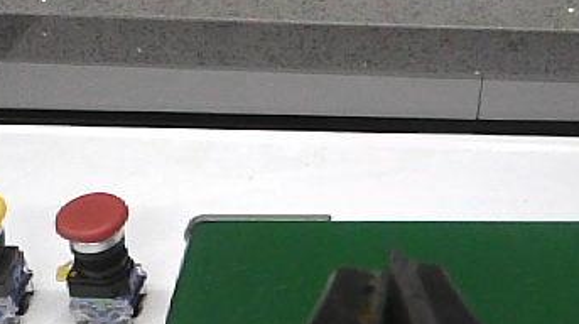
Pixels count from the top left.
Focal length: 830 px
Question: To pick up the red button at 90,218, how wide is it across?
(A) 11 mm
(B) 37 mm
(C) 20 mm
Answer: B

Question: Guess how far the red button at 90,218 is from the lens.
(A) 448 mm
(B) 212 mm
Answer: A

